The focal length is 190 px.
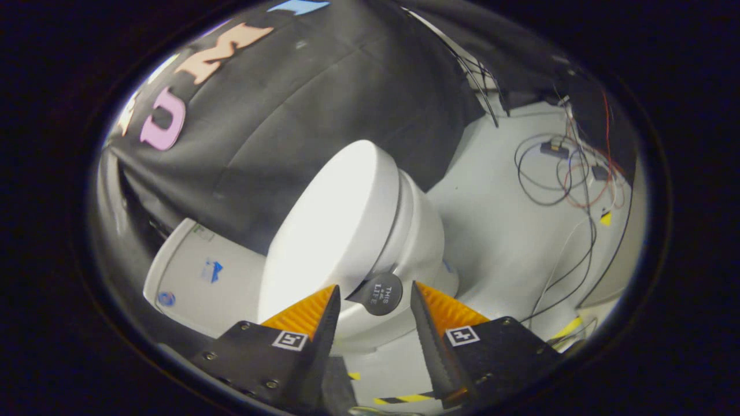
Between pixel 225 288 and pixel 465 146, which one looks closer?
pixel 225 288

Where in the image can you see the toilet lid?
(332, 228)

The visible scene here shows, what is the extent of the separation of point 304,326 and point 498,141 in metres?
0.984

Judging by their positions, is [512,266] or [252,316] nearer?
[252,316]

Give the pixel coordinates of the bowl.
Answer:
(422, 242)

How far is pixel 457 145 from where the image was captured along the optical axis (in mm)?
822

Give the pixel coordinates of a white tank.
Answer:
(199, 277)

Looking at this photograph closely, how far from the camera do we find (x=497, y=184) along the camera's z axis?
592 mm

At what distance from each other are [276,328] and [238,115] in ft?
2.441

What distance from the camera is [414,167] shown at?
29.95 inches

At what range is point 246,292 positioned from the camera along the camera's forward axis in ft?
1.182

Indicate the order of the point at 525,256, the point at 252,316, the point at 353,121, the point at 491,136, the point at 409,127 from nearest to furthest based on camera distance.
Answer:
the point at 252,316 < the point at 525,256 < the point at 353,121 < the point at 409,127 < the point at 491,136

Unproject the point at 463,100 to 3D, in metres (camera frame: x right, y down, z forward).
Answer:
(0.455, -0.677, 0.722)

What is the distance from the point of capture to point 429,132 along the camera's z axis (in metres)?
0.683

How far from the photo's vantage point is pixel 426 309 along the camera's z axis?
0.095m

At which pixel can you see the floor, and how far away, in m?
(498, 231), 0.496 m

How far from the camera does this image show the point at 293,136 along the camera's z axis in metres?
0.562

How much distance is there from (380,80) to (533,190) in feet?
2.213

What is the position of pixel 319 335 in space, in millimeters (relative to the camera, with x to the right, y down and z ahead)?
(-27, 65, 70)

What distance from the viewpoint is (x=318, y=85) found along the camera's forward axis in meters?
0.465

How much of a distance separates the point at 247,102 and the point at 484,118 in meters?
1.198
